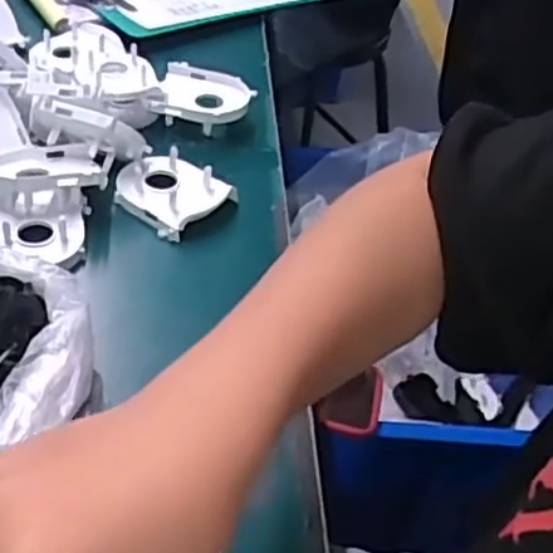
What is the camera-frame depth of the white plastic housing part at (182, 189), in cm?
56.6
